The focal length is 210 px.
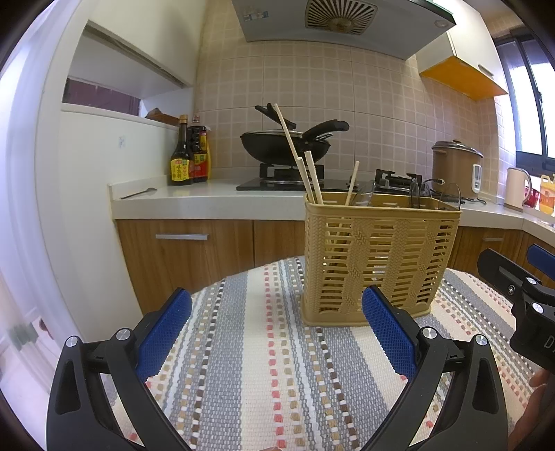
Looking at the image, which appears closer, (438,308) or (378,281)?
(378,281)

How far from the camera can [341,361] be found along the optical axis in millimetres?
181

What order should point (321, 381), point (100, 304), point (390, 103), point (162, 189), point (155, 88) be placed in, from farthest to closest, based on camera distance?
1. point (390, 103)
2. point (155, 88)
3. point (162, 189)
4. point (100, 304)
5. point (321, 381)

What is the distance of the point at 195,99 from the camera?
88.7 cm

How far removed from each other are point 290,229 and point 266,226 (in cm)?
5.3

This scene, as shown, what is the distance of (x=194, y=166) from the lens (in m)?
0.762

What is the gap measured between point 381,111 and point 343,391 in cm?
114.7

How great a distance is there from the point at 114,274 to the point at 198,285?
254 millimetres

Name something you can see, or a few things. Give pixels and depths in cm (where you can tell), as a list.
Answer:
- kitchen counter (208, 201): 43.9 cm
- tan plastic utensil basket (378, 257): 19.7 cm
- spoon (144, 191)
- striped cloth-covered table (264, 364): 18.2 cm

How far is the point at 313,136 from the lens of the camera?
519 mm

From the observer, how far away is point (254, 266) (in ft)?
1.632

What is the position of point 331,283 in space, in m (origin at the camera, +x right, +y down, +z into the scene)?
(0.057, 0.056, 0.214)

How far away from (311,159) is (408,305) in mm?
217

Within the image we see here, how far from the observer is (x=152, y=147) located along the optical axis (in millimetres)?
626

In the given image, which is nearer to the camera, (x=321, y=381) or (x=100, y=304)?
(x=321, y=381)

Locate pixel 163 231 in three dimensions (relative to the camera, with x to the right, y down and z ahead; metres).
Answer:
(-0.280, 0.003, 0.475)

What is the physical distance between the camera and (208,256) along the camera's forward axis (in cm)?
49.3

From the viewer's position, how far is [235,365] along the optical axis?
0.590 ft
